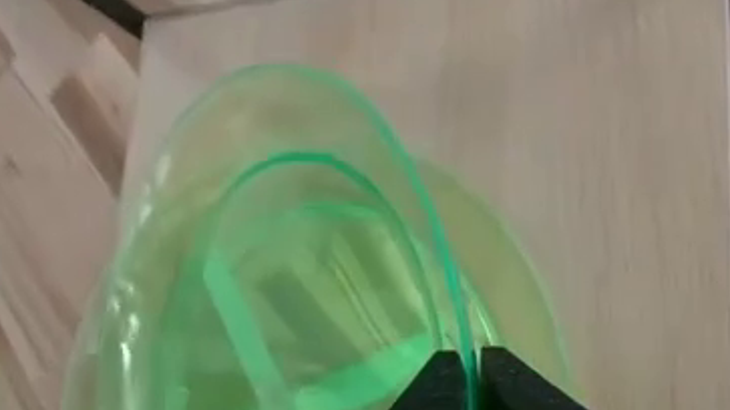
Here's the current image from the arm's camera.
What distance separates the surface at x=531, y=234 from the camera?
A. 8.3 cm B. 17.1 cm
B
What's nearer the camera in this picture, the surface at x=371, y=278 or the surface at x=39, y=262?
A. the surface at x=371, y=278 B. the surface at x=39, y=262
A
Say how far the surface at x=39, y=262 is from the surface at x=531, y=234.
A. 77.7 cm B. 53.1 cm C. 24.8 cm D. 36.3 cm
C
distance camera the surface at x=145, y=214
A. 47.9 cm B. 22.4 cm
B
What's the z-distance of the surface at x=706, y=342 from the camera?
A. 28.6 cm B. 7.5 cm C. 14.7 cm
C
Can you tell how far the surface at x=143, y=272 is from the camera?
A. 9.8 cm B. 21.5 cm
B
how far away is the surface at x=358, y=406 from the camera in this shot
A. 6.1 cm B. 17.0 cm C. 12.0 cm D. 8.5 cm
B
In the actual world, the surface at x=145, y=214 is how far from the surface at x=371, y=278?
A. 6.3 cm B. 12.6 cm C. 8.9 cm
C
